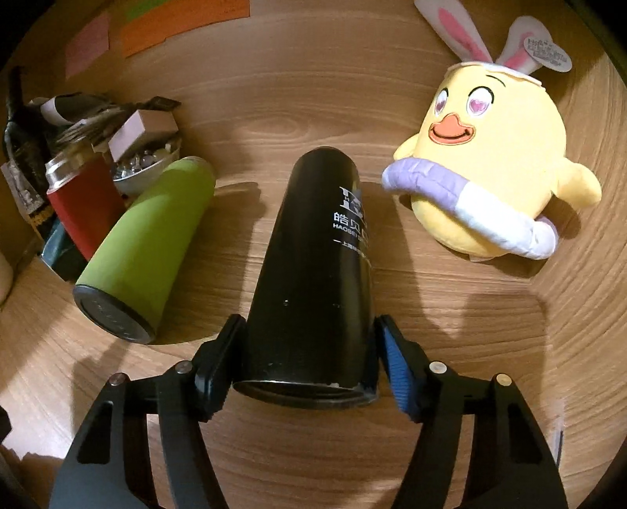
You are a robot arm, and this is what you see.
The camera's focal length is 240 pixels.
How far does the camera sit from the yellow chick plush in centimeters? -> 11.5 centimetres.
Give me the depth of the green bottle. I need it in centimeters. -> 12.9 centimetres.
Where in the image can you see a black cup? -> column 314, row 274
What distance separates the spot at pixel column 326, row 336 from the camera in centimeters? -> 8.4 centimetres.
